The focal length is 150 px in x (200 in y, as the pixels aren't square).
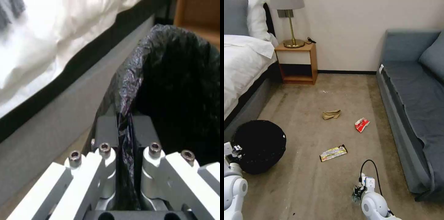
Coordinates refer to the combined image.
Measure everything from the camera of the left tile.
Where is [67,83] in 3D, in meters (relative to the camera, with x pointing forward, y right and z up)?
(0.455, -0.128, 0.061)

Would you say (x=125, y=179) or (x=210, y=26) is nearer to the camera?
(x=125, y=179)

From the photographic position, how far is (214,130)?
207 millimetres

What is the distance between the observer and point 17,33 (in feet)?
0.77

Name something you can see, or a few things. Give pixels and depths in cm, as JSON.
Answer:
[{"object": "liner", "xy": [126, 134], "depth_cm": 11.2}]

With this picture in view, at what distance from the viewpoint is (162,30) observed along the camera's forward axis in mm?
159

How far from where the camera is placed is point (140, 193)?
10.1cm

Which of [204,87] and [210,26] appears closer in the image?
[204,87]

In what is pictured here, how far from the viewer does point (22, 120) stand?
1.189ft

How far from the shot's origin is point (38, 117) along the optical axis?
410mm

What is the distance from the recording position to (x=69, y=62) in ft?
1.40

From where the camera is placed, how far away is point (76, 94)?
0.50 metres

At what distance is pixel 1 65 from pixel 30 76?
2.09 inches

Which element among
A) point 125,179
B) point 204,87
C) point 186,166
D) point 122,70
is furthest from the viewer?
point 204,87

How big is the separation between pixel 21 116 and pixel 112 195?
0.33 metres

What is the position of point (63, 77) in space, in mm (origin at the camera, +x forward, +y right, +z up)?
(430, -133, 70)

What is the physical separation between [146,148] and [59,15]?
28.4 cm

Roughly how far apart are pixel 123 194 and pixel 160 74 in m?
0.11
